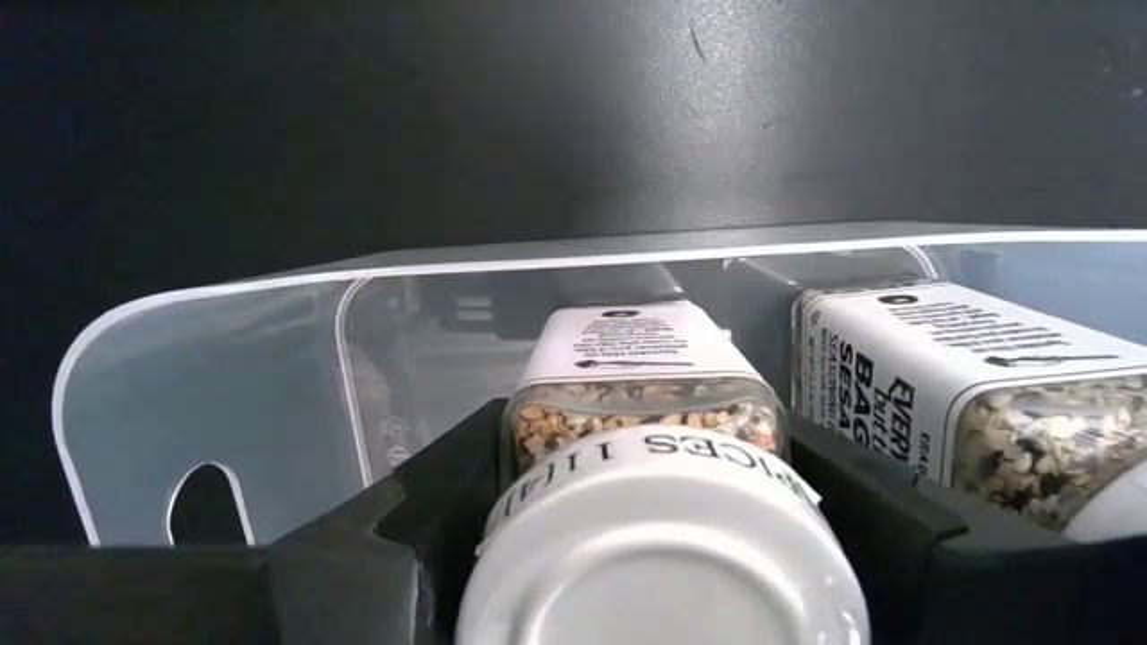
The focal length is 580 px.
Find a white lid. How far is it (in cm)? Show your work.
Position in the image: (658, 545)
Endpoints: (488, 535), (830, 535)
Span in the image = 830 − 488 = 342 px
Actual span ≈ 3.6 cm
Distance = focal length × actual span / span in the image = 580 × 3.6 / 342 = 6.1 cm
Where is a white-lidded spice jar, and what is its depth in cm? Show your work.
Position in the image: (635, 364)
Endpoints: (514, 397), (756, 373)
Span in the image = √((756 − 514)² + (397 − 373)²) = 243 px
Actual span ≈ 3.7 cm
Distance = focal length × actual span / span in the image = 580 × 3.7 / 243 = 8.8 cm
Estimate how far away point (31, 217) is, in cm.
16.2
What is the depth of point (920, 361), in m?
0.105
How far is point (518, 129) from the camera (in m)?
0.155
